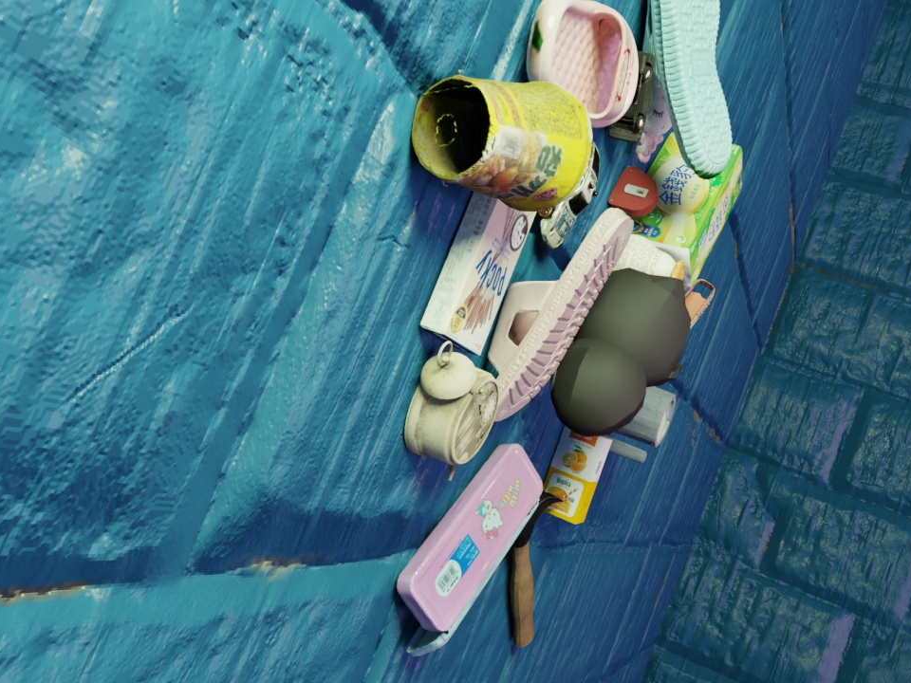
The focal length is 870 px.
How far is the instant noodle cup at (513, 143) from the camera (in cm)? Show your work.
Opposite edges: (410, 140), (593, 140)
Real span across the line of sight ~ 13.0 cm
Span in pixels = 593 - 410 = 183 px
Distance = focal length * real span / span in pixels = 870 * 13.0 / 183 = 61.8 cm
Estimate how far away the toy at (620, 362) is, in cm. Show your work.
Opposite edges: (669, 276), (580, 435)
Real span across the line of sight ~ 19.6 cm
Span in pixels = sqrt((669 - 580)**2 + (435 - 276)**2) = 182 px
Distance = focal length * real span / span in pixels = 870 * 19.6 / 182 = 93.7 cm
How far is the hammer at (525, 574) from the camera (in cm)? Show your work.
Opposite edges: (545, 491), (515, 646)
Real span across the line of sight ~ 20.7 cm
Span in pixels = sqrt((545 - 515)**2 + (646 - 491)**2) = 158 px
Distance = focal length * real span / span in pixels = 870 * 20.7 / 158 = 114.0 cm
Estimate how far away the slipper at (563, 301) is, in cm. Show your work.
Opposite edges: (624, 214), (496, 422)
Real span across the line of sight ~ 23.8 cm
Span in pixels = sqrt((624 - 496)**2 + (422 - 214)**2) = 244 px
Distance = focal length * real span / span in pixels = 870 * 23.8 / 244 = 84.9 cm
